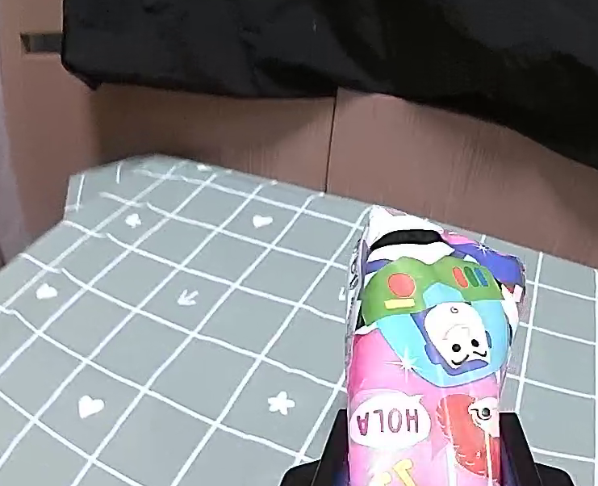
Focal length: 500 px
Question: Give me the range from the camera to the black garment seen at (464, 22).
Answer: 28.7 centimeters

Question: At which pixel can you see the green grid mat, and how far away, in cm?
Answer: (99, 379), 25.6 centimeters

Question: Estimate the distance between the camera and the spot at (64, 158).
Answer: 58.0 centimeters

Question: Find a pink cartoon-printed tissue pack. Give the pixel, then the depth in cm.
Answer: (431, 396), 9.4 centimeters

